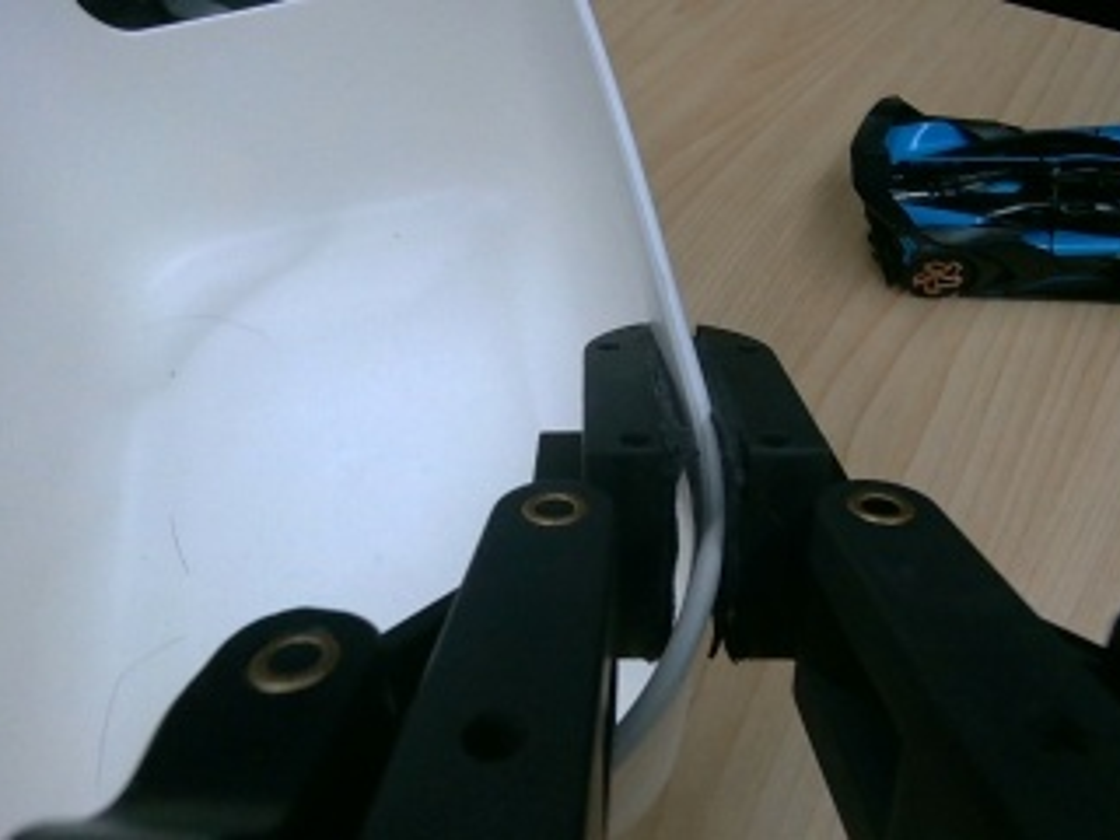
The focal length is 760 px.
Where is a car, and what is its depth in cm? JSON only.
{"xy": [1062, 215], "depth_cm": 25.0}
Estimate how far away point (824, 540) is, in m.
0.076
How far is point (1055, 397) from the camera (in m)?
0.249
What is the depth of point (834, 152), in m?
0.315
